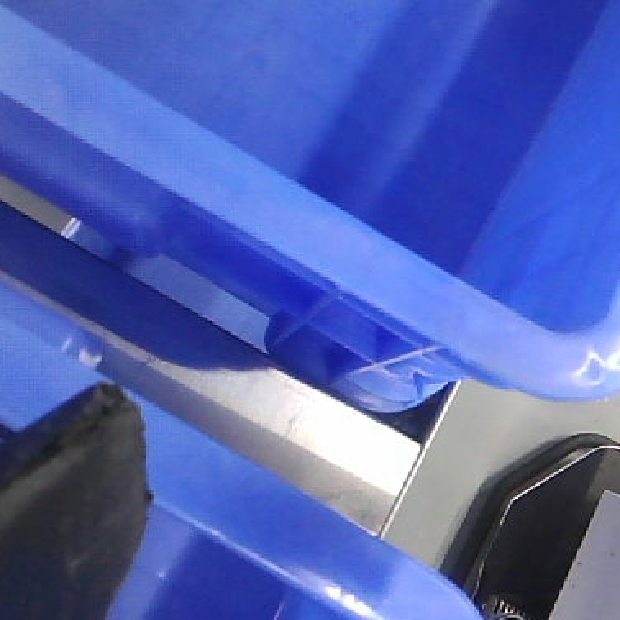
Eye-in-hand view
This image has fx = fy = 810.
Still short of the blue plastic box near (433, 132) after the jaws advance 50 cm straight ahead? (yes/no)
no

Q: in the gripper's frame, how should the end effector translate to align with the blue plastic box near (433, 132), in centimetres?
right 0.9; up 0.1

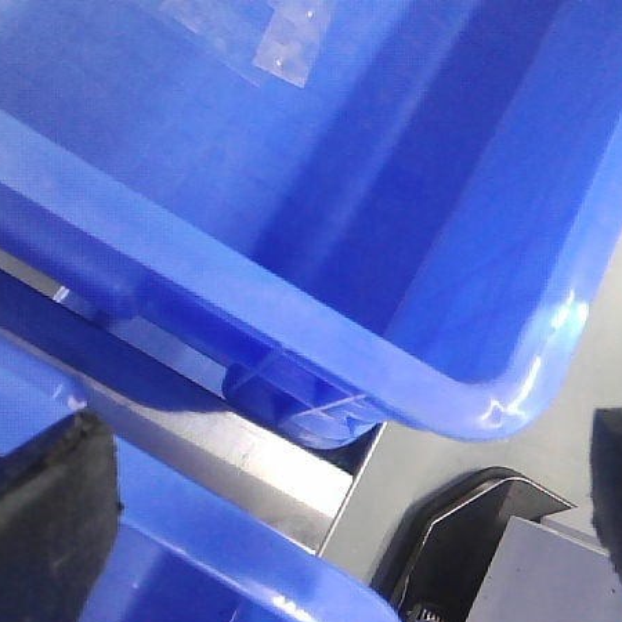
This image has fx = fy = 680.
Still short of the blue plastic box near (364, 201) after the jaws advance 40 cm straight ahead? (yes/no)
no

